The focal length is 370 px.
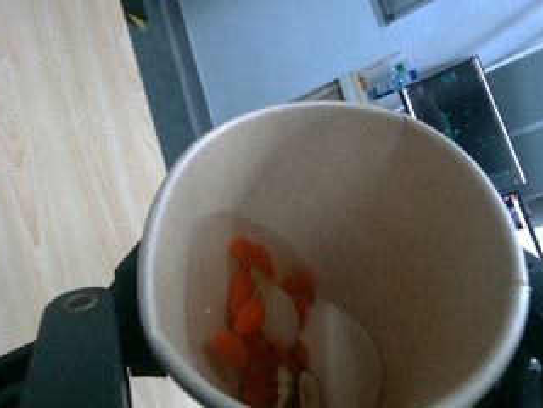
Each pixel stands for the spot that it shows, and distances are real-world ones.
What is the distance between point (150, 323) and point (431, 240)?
0.229 feet

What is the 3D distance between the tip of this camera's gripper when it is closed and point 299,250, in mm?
24

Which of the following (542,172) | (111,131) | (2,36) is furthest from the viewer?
(542,172)

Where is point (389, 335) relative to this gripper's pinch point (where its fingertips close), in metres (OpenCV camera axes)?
(0.027, 0.038, 0.011)

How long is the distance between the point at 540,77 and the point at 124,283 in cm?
214.8

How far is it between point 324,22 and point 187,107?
2.291 ft

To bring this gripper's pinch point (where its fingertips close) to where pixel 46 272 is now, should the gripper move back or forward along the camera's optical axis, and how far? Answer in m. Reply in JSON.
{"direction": "forward", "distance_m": 0.206}

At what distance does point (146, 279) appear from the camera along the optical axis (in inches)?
2.60

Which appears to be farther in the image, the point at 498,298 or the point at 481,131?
the point at 481,131

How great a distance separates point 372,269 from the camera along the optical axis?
0.124 m

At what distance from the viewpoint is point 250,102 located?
1596 mm

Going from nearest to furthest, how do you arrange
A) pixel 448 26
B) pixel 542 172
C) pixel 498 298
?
pixel 498 298, pixel 448 26, pixel 542 172

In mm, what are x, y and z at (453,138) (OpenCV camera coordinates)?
(808, -289, 1598)

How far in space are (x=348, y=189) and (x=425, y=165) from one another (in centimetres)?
2.6

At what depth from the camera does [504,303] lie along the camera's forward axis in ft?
0.217

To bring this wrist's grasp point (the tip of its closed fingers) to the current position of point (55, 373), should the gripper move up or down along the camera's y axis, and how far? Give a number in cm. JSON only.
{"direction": "down", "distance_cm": 1.7}

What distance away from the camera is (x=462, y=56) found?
5.034 feet

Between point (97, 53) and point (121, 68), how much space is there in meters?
0.034

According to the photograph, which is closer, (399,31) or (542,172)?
(399,31)

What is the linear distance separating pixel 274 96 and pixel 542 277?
1.546 m

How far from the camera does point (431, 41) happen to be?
1.313 meters

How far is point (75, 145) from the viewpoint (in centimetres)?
38.3

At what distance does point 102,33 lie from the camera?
0.471 m

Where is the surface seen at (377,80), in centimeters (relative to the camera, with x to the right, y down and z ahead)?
(42.3, -49.0, 145.0)

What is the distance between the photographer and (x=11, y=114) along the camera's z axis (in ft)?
1.099

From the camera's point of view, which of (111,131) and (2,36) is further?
(111,131)

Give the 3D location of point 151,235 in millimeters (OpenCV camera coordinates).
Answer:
(-22, 6, 70)
